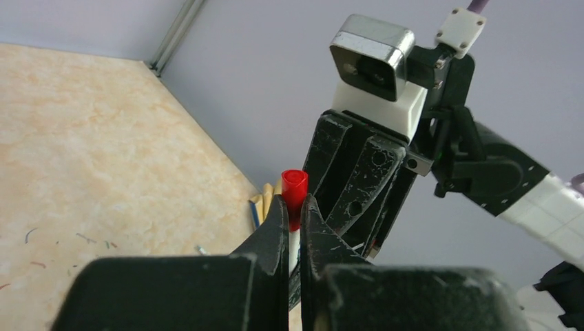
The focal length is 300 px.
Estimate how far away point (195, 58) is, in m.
0.777
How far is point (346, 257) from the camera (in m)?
0.077
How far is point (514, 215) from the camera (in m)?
0.268
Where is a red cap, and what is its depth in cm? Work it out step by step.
Location: (295, 177)
Edge pixels: (295, 169), (295, 230)
Apparent size = 230 − 169 = 61 px
True size ≈ 2.8 cm
Distance = focal length × true size ÷ apparent size = 300 × 2.8 ÷ 61 = 13.8 cm
